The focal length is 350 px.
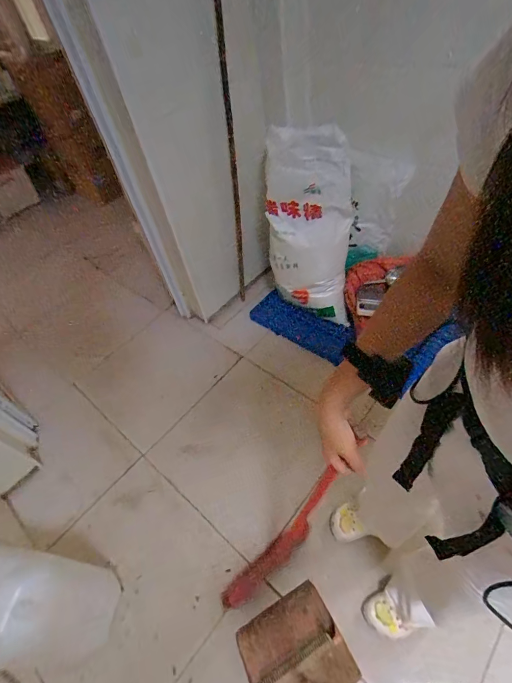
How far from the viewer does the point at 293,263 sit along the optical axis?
4.981 feet

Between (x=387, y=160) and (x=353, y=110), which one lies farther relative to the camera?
(x=387, y=160)

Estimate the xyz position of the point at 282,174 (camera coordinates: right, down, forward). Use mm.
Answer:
(98, -622, 1306)

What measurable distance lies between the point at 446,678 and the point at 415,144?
5.514 ft

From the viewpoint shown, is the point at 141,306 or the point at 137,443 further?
the point at 141,306

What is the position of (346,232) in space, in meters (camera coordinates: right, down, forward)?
(0.391, -0.472, 1.508)

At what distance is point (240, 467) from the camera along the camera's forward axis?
1421 millimetres

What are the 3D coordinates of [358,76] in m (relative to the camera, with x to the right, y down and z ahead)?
(0.314, -0.809, 1.069)

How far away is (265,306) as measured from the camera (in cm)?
172.0

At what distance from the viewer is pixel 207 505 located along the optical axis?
52.16 inches

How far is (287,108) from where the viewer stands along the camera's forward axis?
1164 millimetres

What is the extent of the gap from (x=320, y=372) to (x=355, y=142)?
0.931 metres

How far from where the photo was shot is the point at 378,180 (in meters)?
1.396

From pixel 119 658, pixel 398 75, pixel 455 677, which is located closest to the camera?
pixel 455 677

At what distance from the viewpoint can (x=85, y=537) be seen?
3.890 ft

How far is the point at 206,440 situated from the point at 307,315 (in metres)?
0.743

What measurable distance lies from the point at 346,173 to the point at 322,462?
1131 millimetres

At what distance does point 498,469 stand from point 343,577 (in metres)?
0.957

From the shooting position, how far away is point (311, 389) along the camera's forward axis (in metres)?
1.583

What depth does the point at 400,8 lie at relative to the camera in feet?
3.287

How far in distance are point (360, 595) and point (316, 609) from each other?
137mm

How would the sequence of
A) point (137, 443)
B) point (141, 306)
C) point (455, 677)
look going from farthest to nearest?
point (141, 306)
point (137, 443)
point (455, 677)

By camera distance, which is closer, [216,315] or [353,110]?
[353,110]
